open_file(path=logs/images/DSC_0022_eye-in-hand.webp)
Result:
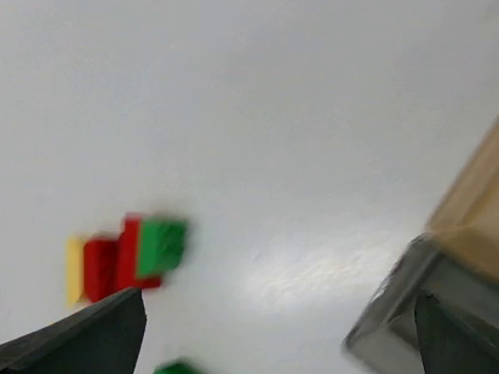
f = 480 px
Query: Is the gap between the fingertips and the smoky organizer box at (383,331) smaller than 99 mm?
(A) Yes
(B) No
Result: (B) No
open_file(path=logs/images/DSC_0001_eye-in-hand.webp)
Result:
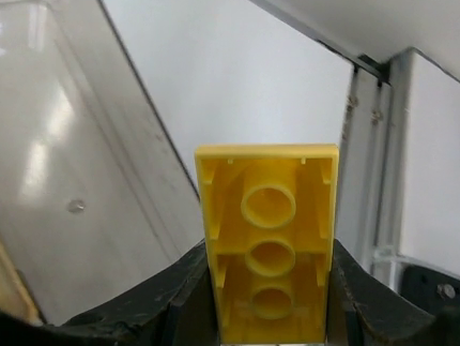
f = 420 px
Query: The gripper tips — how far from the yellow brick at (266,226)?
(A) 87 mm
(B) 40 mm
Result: (B) 40 mm
